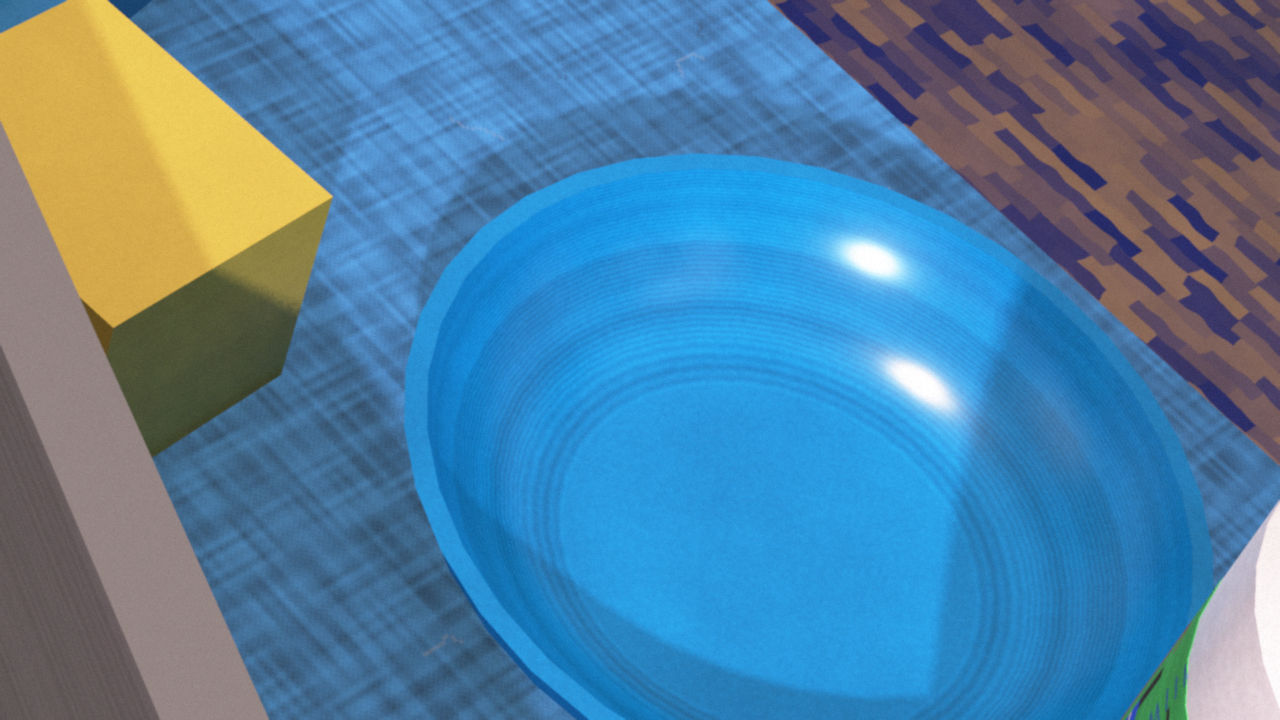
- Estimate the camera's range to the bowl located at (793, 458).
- 413 mm
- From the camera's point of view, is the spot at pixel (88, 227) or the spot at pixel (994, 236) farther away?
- The spot at pixel (994, 236)
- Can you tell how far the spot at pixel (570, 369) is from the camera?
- 408 mm
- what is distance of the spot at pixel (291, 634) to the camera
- 374 mm
